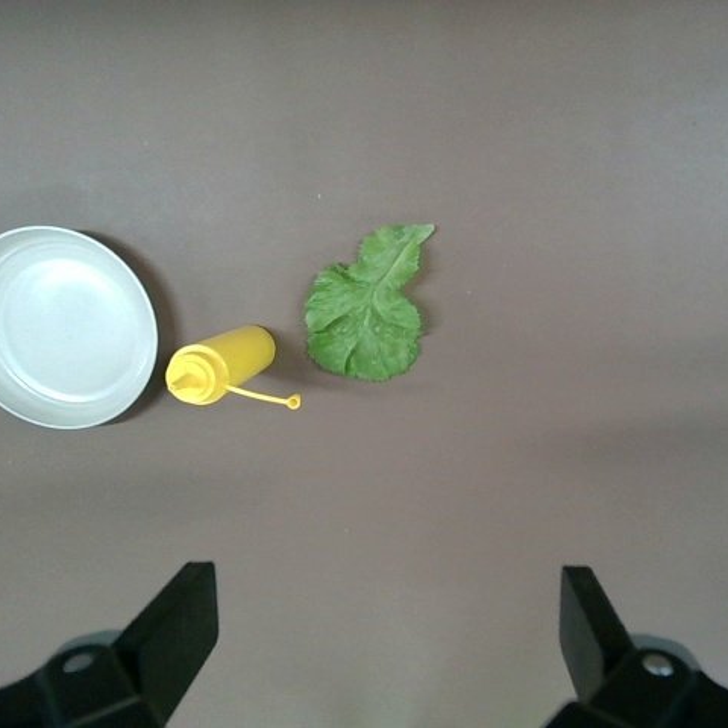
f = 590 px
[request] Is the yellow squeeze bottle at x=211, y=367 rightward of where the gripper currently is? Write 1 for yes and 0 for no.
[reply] 0
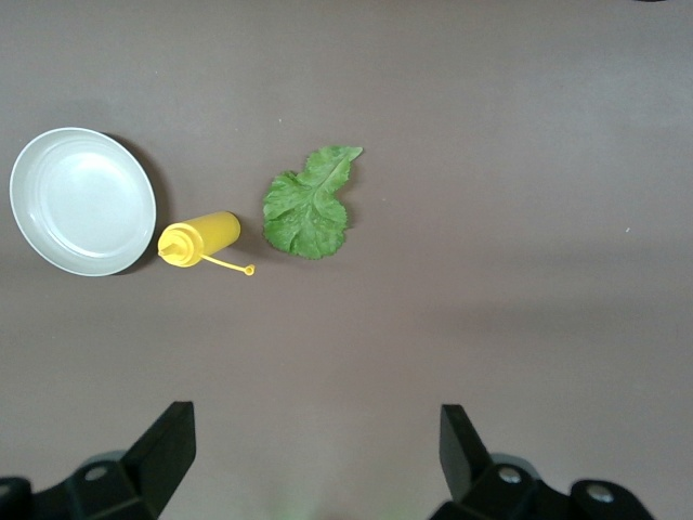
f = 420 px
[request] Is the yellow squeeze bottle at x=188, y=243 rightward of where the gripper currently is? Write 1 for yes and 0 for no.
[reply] 0
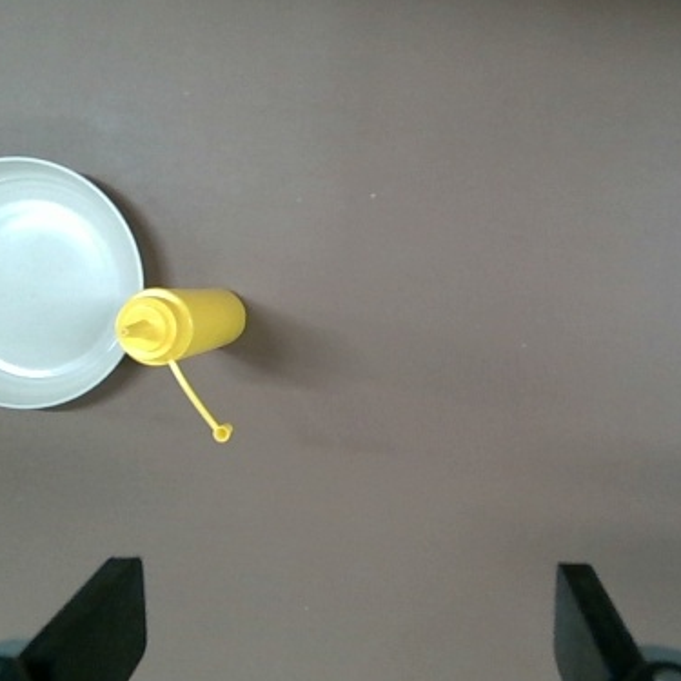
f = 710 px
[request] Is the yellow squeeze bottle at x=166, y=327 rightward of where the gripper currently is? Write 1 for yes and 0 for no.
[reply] 0
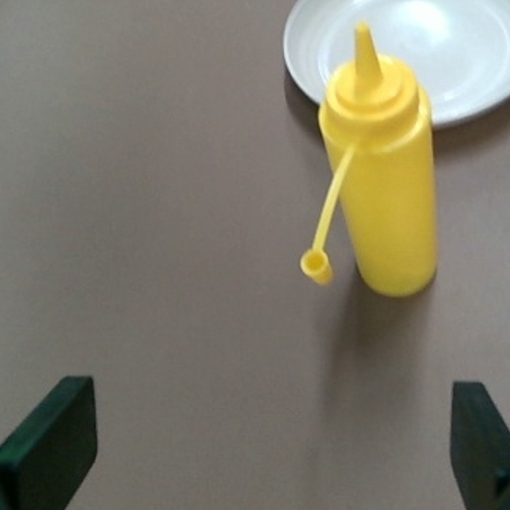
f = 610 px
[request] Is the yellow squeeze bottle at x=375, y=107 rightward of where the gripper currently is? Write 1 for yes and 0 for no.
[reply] 1
